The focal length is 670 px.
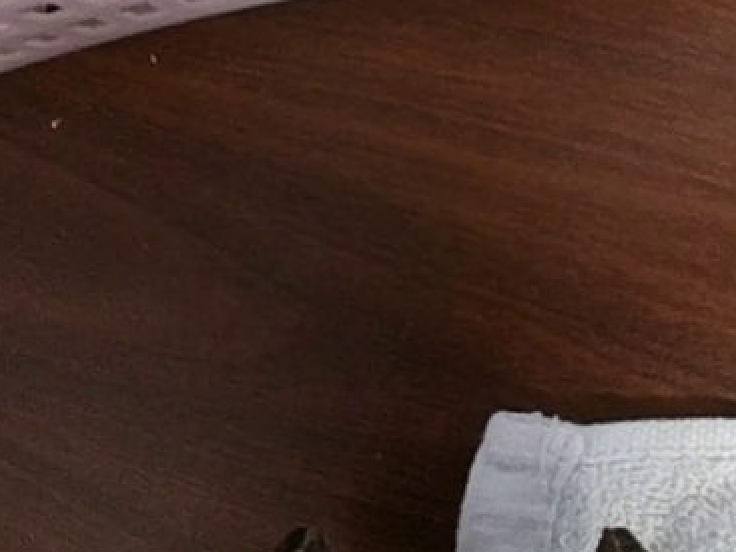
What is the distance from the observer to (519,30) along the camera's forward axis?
11.5 cm

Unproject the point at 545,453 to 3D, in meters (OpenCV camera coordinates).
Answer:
(0.029, 0.030, 0.106)

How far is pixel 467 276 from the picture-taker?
0.113 meters

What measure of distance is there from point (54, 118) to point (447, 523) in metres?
0.112

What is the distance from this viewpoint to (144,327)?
4.84 inches

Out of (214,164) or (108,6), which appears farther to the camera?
(214,164)

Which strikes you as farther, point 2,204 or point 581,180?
point 2,204

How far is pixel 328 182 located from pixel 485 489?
0.060 metres

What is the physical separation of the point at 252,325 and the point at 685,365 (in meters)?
0.076

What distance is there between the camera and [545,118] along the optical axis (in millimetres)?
113

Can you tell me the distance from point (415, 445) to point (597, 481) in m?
0.031

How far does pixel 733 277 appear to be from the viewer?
104mm

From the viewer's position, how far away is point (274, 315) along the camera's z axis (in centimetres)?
11.8

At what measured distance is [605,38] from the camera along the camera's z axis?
0.366ft

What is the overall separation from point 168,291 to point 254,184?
0.026 meters

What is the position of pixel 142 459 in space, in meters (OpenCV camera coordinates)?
(-0.043, 0.035, 0.121)

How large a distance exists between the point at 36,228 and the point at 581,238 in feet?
0.353

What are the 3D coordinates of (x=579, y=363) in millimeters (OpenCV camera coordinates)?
(35, 15, 108)

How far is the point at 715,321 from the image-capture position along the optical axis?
0.104 m

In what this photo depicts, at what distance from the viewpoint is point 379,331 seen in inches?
4.52
